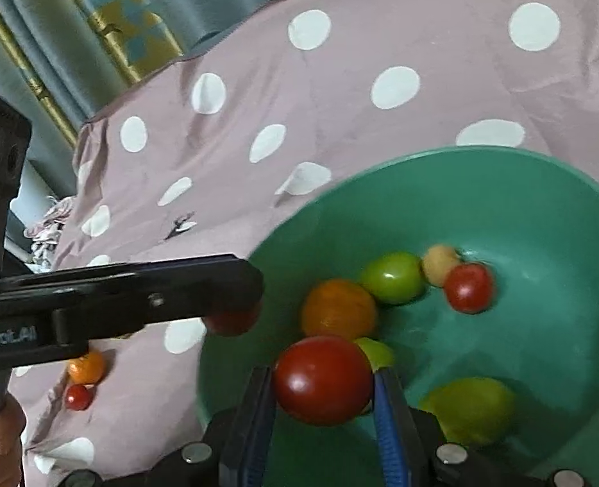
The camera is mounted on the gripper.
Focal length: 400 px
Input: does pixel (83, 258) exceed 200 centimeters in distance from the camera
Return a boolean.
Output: False
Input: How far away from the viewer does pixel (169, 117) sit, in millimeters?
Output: Roughly 666 millimeters.
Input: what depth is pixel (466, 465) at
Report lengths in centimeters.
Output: Roughly 7 centimeters.
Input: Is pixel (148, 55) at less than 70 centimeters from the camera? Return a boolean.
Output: False
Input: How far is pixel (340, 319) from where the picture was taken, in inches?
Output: Roughly 9 inches.
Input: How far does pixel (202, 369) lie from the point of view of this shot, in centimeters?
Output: Roughly 18 centimeters.
